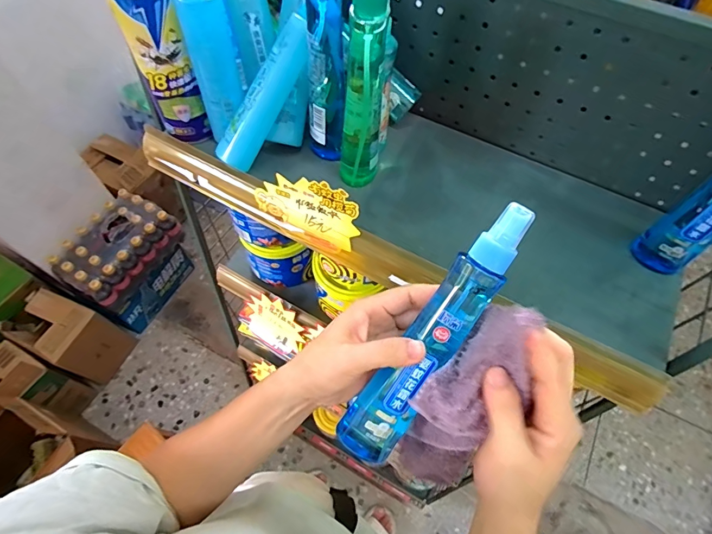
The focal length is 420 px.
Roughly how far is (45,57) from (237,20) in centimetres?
110.2

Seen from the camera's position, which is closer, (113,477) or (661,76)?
(113,477)

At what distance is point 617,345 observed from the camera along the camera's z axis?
38.9 centimetres

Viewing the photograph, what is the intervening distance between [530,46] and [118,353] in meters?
1.553

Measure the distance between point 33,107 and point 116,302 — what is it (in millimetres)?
599

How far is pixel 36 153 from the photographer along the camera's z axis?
1.232m

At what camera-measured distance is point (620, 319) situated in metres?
0.400

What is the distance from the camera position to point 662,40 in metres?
0.360

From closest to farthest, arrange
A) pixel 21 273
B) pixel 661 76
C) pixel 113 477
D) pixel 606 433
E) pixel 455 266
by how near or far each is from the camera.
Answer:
pixel 455 266
pixel 113 477
pixel 661 76
pixel 21 273
pixel 606 433

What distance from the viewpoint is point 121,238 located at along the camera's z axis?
1.313 metres

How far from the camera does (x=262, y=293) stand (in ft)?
2.437

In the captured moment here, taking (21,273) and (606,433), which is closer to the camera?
(21,273)

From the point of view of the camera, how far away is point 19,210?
4.242ft

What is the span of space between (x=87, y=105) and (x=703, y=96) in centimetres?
160.7

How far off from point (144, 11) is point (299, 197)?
0.213 meters

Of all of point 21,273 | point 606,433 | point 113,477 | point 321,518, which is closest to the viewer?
point 113,477

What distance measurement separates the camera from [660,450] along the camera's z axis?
56.38 inches

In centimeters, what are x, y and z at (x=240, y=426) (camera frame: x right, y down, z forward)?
(-9.8, 13.6, 35.5)

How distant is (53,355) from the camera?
1206 mm

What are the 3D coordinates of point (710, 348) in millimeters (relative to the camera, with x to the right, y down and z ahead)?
(291, 67, 345)

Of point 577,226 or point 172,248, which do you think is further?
point 172,248

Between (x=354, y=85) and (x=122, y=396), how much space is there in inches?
57.96

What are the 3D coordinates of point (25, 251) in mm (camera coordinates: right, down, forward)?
(-1095, -51, 1375)
